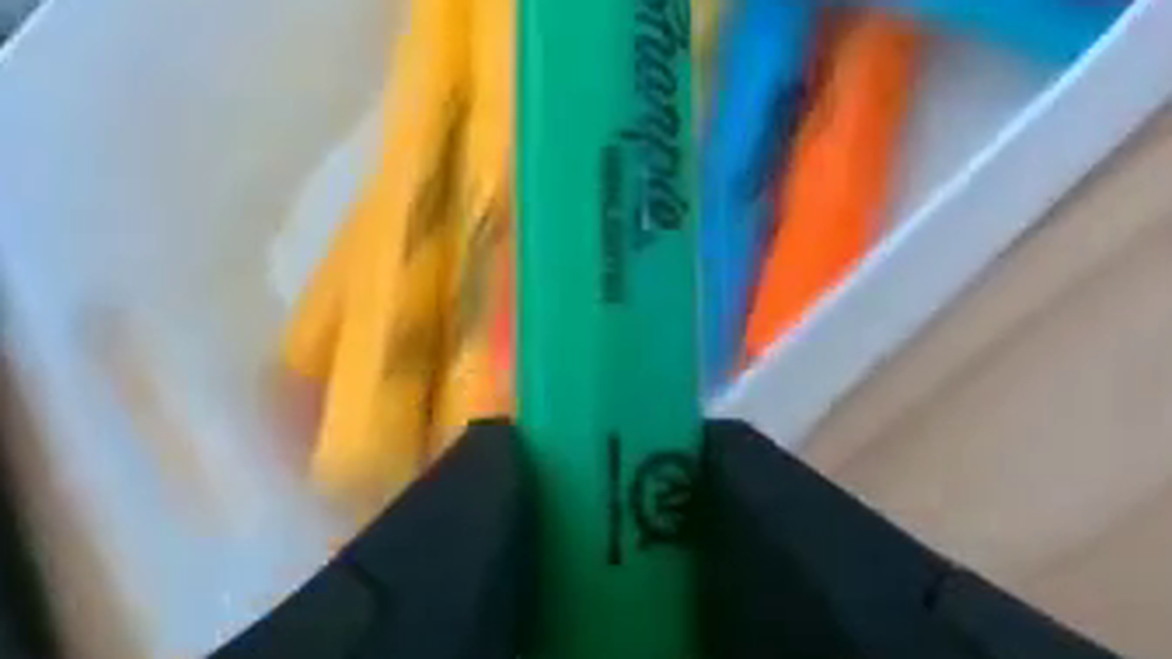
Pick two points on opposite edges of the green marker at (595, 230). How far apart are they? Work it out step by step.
Actual size ≈ 1.6 cm
Edges: (517, 230), (695, 230)
Apparent size = 695 − 517 = 178 px
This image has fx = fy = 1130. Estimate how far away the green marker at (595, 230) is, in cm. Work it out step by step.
Distance from the camera = focal length × actual size / apparent size = 1130 × 1.6 / 178 = 10.2 cm
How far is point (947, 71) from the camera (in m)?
0.206
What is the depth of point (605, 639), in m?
0.092
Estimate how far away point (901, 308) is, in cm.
17.8
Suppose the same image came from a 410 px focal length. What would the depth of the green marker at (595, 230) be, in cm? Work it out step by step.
Distance from the camera = focal length × actual size / apparent size = 410 × 1.6 / 178 = 3.7 cm
